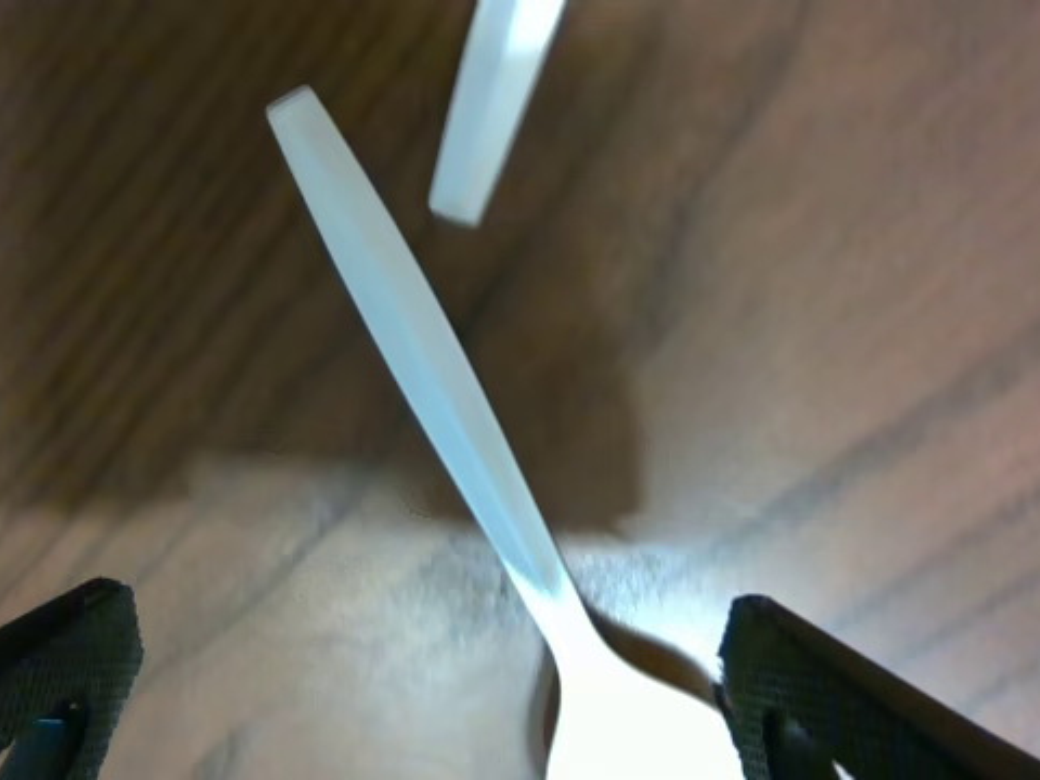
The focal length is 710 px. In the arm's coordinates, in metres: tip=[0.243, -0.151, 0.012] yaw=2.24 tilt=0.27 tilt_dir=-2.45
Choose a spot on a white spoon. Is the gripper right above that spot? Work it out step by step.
White spoon: at (640, 733)
Going straight down, the gripper lands at: (425, 569)
Gap right in the picture: about 0.038 m
Gap up in the picture: about -0.030 m
Picture right, in the arm's axes = (cos(yaw), sin(yaw)) = (cos(2.24), sin(2.24)) = (-0.620, 0.784)
Picture up, in the arm's axes = (-sin(yaw), cos(yaw)) = (-0.784, -0.620)
Move = gap right * picture right + gap up * picture up = 0.038 * (-0.620, 0.784) + (-0.030) * (-0.784, -0.620) = (0.000, 0.048) m
Target = tip + move = (0.243, -0.151) + (0.000, 0.048) = (0.243, -0.103) m
Distance to move = sqrt(0.000^2 + 0.048^2) = 0.048 m
Lined up (within 0.02 m)? 0.048 >= 0.02, so no
